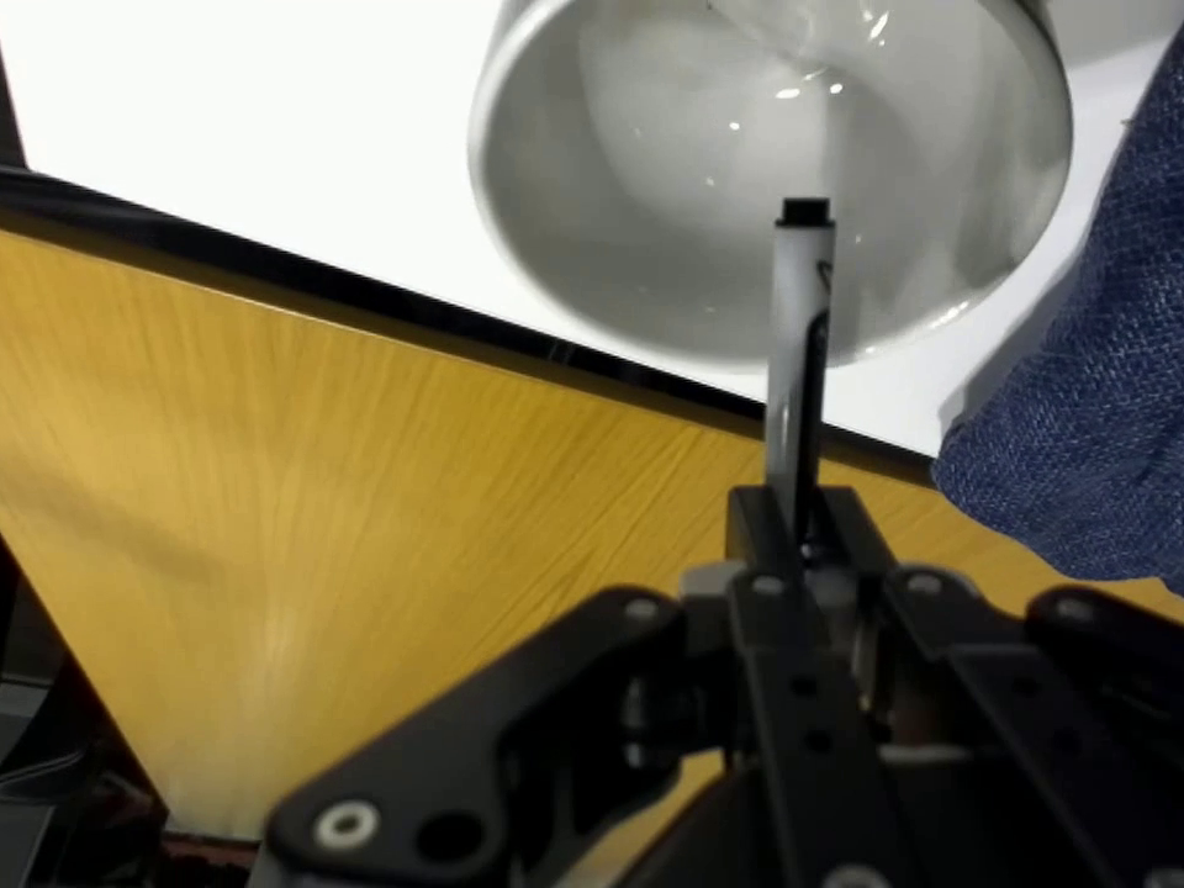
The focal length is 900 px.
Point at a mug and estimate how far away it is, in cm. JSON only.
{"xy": [671, 112], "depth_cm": 25.1}
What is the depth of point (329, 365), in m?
0.412
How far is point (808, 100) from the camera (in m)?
0.250
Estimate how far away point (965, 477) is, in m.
0.375
